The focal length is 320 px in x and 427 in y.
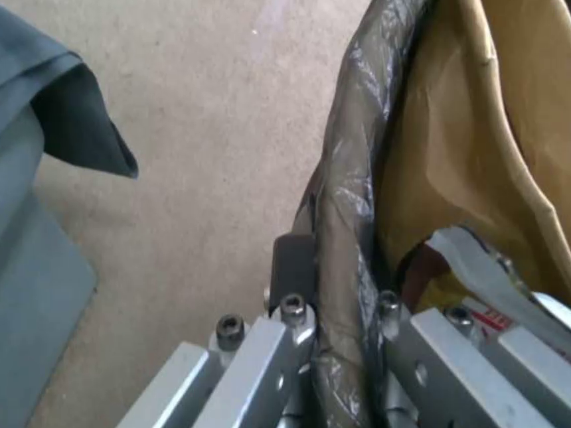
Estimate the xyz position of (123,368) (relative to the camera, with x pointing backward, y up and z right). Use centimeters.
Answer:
(-42.6, -15.0, -20.9)

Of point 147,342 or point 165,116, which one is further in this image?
point 165,116

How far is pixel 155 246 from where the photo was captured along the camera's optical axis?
0.494 meters

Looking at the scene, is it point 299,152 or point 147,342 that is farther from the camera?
point 299,152

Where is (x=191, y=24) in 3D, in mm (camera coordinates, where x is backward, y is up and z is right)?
(-672, 290, -191)

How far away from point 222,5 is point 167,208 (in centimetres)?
38.1

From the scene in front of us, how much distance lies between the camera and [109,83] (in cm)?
59.3

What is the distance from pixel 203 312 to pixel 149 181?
19.3cm

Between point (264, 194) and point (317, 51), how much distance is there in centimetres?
28.4

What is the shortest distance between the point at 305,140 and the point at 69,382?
44.0 centimetres

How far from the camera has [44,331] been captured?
38.2 cm

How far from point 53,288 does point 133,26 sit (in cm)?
43.7

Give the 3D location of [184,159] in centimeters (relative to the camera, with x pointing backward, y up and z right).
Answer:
(-55.7, 6.9, -16.9)

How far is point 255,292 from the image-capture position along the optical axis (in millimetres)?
478

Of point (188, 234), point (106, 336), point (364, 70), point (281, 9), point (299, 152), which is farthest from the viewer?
point (281, 9)

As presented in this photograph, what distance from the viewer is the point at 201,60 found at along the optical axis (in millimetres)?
638

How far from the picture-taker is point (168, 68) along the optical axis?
623 mm

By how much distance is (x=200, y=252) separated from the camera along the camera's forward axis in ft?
1.626

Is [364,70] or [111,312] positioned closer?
[364,70]

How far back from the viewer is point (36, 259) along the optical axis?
347 millimetres

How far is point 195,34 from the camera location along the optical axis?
2.172ft

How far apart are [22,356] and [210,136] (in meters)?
0.345

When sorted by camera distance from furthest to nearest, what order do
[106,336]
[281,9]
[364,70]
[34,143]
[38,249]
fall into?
[281,9] > [106,336] > [38,249] > [34,143] > [364,70]
